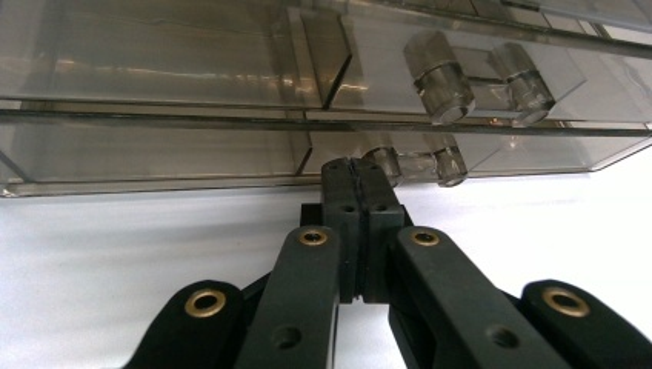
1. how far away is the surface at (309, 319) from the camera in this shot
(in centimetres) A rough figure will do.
5 centimetres
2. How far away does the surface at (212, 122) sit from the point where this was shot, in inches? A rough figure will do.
3 inches
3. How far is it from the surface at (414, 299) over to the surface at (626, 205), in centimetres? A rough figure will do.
17 centimetres
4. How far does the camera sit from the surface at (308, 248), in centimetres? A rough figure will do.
7 centimetres
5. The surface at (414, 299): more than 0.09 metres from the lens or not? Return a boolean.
False
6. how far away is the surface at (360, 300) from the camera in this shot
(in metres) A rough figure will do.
0.10 metres
